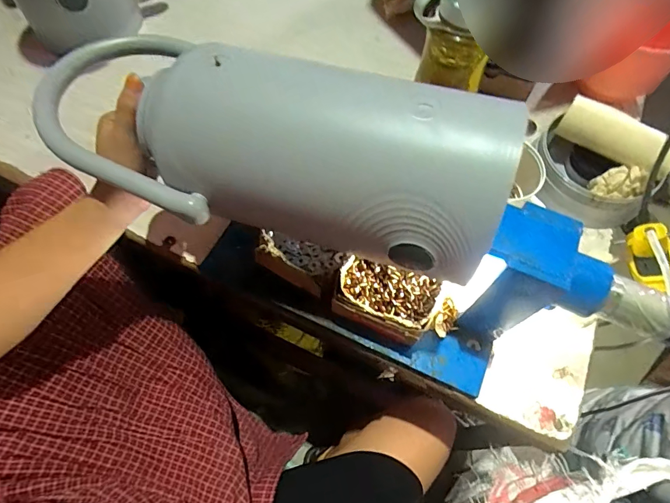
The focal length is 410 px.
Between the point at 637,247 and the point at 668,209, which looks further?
the point at 668,209

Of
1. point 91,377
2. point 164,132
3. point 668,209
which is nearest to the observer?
point 164,132

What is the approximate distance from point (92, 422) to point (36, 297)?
0.171 m

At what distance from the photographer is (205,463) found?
513 millimetres

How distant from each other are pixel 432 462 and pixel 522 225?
0.384 meters

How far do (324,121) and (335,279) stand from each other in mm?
175

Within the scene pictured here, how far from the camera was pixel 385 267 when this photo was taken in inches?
18.29

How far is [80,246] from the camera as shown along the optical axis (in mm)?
407

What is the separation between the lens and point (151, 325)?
1.821 ft

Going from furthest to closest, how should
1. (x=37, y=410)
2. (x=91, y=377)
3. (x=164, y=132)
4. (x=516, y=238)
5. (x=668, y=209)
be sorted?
1. (x=668, y=209)
2. (x=91, y=377)
3. (x=37, y=410)
4. (x=164, y=132)
5. (x=516, y=238)

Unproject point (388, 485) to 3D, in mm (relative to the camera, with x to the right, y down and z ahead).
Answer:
(70, 301, 523)

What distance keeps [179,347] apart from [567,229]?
50.1 cm

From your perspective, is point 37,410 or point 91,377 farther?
point 91,377

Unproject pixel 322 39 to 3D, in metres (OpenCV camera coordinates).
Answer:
(-0.025, -0.440, 0.849)

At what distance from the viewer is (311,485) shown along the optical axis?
538 millimetres

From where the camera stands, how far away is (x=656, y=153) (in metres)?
0.493

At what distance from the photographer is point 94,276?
507 millimetres

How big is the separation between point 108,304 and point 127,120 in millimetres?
252

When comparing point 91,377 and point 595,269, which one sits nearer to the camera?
point 595,269

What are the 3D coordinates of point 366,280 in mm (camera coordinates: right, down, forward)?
(36, 33, 456)

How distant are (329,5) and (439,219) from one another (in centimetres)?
69.4

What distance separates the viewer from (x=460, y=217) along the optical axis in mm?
304

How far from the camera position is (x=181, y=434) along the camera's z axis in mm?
534
